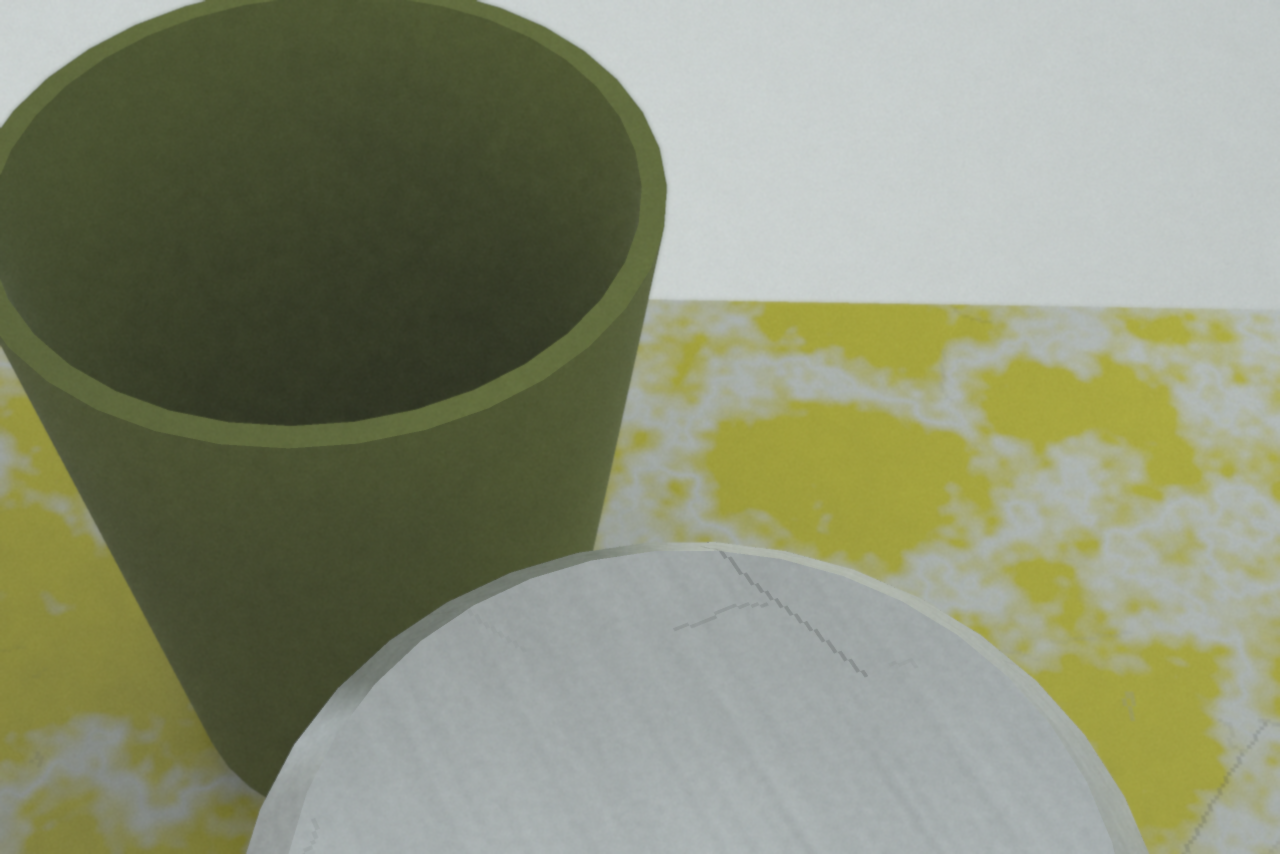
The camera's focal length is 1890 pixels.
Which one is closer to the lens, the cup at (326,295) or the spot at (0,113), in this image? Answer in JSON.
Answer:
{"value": "cup at (326,295)"}
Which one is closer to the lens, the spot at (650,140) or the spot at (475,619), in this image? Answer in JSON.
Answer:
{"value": "spot at (475,619)"}
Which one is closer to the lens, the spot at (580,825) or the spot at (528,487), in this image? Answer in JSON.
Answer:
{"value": "spot at (580,825)"}
